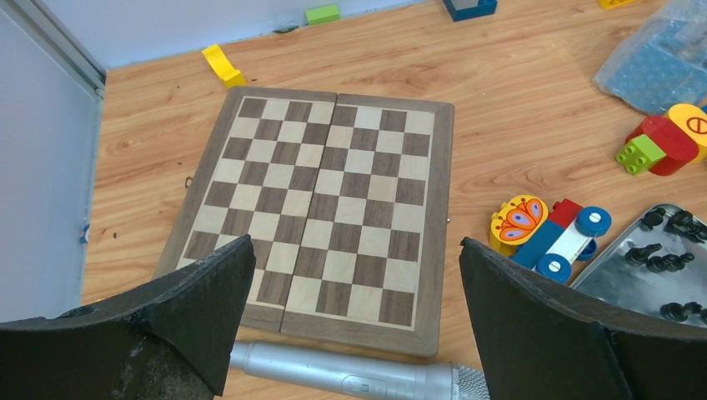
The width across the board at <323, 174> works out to 28.5 cm.
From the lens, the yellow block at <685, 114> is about 40.1 cm away.
